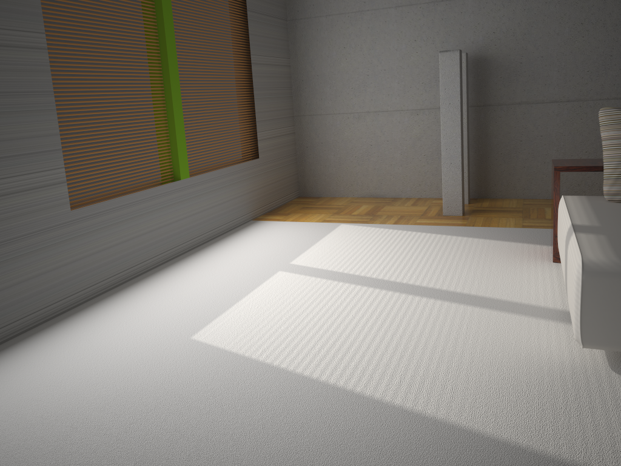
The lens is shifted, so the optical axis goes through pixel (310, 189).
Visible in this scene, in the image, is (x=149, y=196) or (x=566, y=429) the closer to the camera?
(x=566, y=429)

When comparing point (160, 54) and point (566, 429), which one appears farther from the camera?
point (160, 54)

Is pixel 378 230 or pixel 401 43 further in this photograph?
pixel 401 43

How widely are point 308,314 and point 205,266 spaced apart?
142cm

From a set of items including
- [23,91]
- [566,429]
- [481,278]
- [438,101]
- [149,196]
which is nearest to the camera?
[566,429]

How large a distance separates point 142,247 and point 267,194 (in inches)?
89.2

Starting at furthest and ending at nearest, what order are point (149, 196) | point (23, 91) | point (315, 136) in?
point (315, 136) > point (149, 196) > point (23, 91)

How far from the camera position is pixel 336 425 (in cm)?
217

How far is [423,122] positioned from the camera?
256 inches

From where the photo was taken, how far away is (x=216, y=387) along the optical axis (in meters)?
2.53

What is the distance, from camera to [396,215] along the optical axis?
5798 millimetres

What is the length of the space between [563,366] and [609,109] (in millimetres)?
2001

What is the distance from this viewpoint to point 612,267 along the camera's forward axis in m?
2.37

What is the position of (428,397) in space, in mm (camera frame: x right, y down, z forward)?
(512, 901, 2327)

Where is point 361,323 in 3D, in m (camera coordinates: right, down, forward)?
(0.30, 0.78, 3.13)

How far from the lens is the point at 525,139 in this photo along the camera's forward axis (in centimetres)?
610

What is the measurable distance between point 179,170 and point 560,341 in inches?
131

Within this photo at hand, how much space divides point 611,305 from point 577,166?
1645 mm

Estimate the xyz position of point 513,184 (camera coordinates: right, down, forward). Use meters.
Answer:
(2.36, -0.06, 6.24)

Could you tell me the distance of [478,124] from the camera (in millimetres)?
6259

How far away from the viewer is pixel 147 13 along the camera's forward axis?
182 inches

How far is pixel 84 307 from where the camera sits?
367 cm

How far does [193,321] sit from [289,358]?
0.83 m
